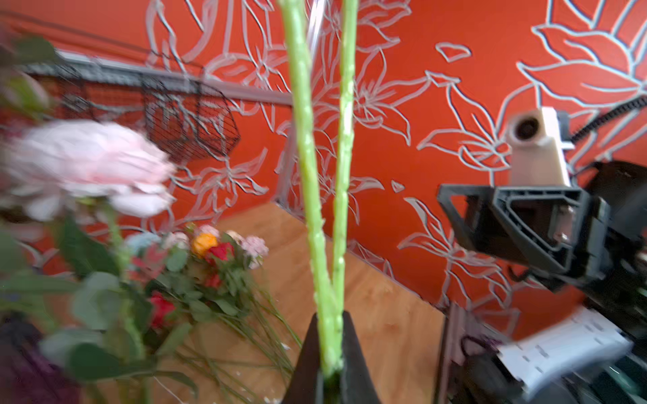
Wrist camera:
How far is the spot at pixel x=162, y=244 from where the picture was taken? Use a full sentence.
The image puts the spot at pixel x=162, y=244 at a depth of 0.480 m.
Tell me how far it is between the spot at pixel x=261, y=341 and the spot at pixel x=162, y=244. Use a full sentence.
Measured in 3D, the distance from the spot at pixel x=261, y=341 to the spot at pixel x=162, y=244 is 0.283 m.
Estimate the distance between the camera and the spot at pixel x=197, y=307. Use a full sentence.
Measured from the camera, the spot at pixel x=197, y=307 is 0.433 m away.
